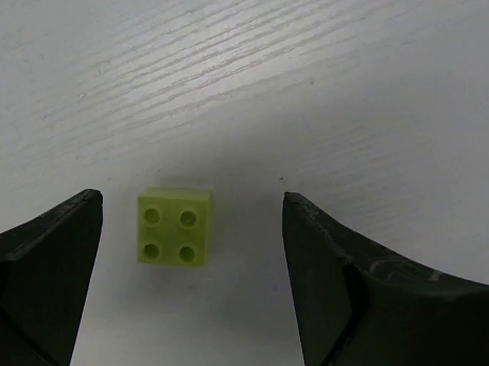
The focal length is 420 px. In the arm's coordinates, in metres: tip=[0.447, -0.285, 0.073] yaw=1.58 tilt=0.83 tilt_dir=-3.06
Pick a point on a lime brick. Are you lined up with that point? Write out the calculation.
Lime brick: at (174, 216)
Spot straight below the gripper: (203, 181)
Gap right in the image ≈ -0.011 m
Gap up in the image ≈ -0.013 m
Image right, in the arm's axes = (cos(yaw), sin(yaw)) = (cos(1.58), sin(1.58)) = (-0.009, 1.000)
Image up, in the arm's axes = (-sin(yaw), cos(yaw)) = (-1.000, -0.009)
Move = gap right × image right + gap up × image up = -0.011 × (-0.009, 1.000) + (-0.013) × (-1.000, -0.009) = (0.013, -0.011) m
Goal = tip + move = (0.447, -0.285) + (0.013, -0.011) = (0.460, -0.296) m
Length of the move = √(0.013² + (-0.011)²) = 0.017 m
Lined up (within 0.02 m)? 0.017 < 0.02, so yes
